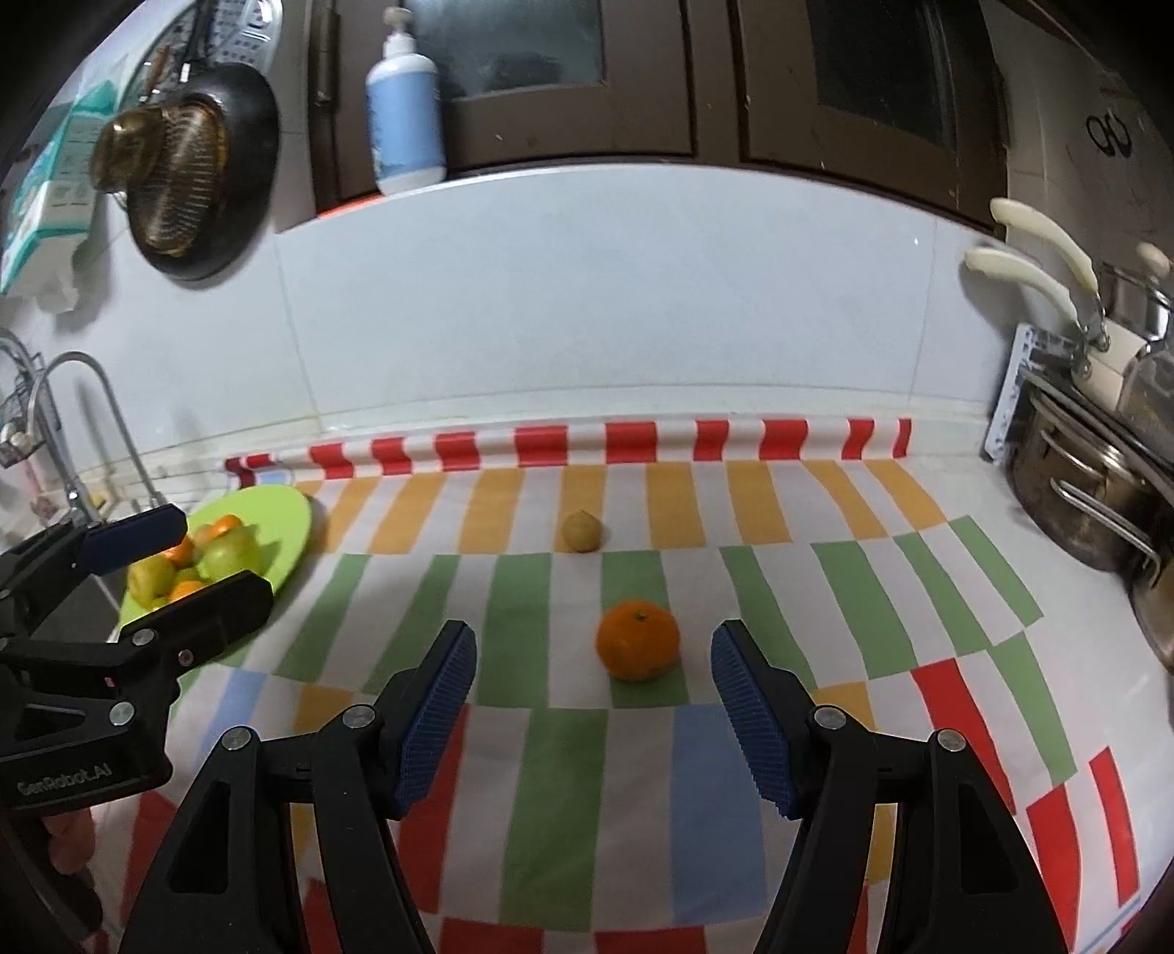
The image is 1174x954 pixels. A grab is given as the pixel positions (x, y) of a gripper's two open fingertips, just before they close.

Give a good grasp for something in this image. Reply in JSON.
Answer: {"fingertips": [[533, 534], [634, 547]]}

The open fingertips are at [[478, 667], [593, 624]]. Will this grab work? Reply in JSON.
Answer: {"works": false, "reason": "finger_hits_object"}

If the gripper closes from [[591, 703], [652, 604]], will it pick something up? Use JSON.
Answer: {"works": true}

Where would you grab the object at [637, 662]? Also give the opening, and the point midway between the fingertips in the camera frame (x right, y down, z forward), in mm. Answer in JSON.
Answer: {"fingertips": [[569, 662], [701, 640]], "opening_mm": 71, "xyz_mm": [23, 77, 227]}

